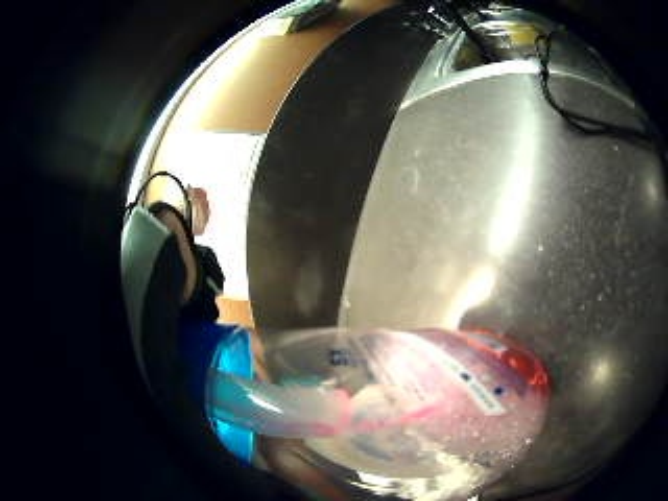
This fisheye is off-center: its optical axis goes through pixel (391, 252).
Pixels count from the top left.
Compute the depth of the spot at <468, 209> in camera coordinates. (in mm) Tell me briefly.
It's roughly 149 mm from the lens.
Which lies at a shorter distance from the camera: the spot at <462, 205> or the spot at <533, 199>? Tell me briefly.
Closer: the spot at <533, 199>
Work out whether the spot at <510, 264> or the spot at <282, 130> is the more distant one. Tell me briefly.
the spot at <282, 130>
